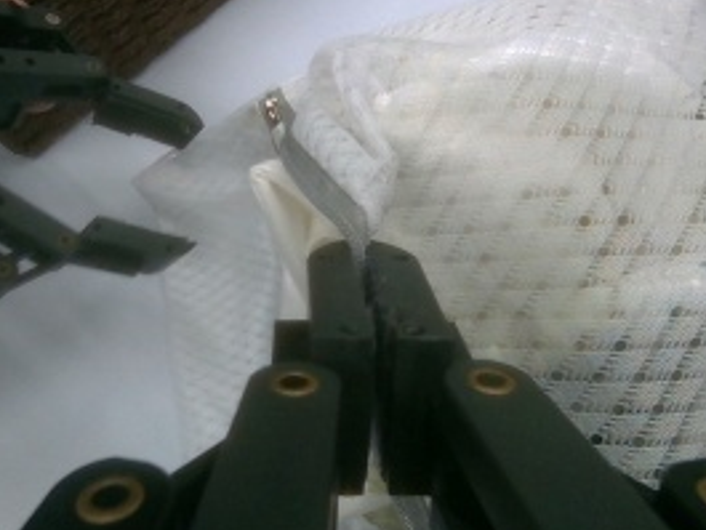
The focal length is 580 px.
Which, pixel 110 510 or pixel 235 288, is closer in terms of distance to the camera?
pixel 110 510

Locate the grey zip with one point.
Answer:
(313,174)

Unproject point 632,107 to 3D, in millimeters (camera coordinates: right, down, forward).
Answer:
(64, -37, 138)

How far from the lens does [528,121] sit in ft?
0.46

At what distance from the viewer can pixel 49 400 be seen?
0.801ft

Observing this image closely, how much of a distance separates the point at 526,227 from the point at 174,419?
0.563ft

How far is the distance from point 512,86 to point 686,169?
42 mm

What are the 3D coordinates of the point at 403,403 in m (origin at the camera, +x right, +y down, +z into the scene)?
(0.006, 0.018, 0.077)

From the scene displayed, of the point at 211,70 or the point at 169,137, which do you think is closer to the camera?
the point at 169,137

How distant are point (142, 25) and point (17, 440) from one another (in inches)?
8.95

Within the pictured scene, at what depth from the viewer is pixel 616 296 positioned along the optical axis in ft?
0.42

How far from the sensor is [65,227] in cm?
18.9

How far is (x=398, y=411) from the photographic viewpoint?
3.05 inches

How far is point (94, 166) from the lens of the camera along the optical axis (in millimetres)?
302

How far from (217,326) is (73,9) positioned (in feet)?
0.59

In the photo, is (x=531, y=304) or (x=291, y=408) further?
(x=531, y=304)

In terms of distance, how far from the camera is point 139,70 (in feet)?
1.09

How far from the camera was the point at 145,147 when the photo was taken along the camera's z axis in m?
0.31
